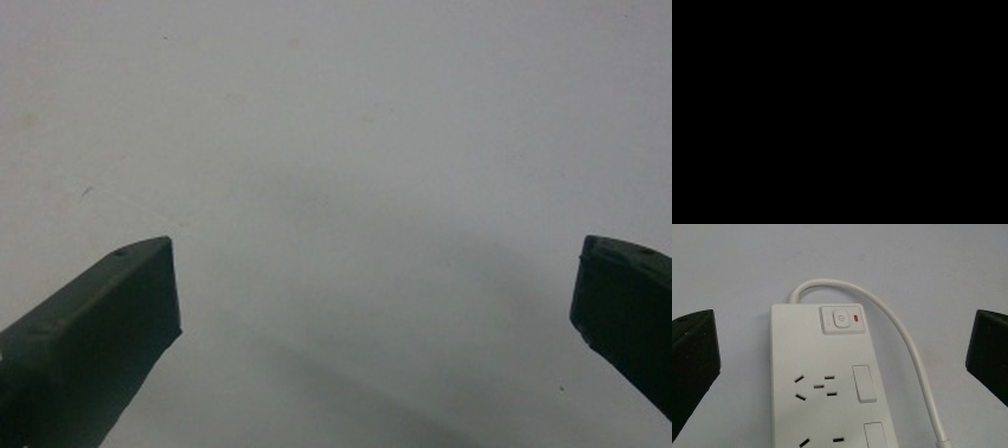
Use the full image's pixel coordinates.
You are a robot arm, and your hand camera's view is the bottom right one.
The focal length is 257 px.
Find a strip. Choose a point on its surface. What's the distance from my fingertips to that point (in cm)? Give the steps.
Where the fingertips would meet: at (849, 331), depth ≈ 11.2 cm
Strip: at (830, 388), depth ≈ 19.2 cm
Forward = object depth − fingertip depth = 19.2 − 11.2 = 8.0 cm
Right of the fingertips ≈ -0.7 cm
Down from the fingertips ≈ 4.7 cm
Distance = √(forward² + right² + down²) = √(8.0² + (-0.7)² + 4.7²) = 9.3 cm
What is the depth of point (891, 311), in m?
0.24
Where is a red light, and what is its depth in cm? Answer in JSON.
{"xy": [857, 318], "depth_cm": 22.9}
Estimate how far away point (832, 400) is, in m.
0.19
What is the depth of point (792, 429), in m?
0.17
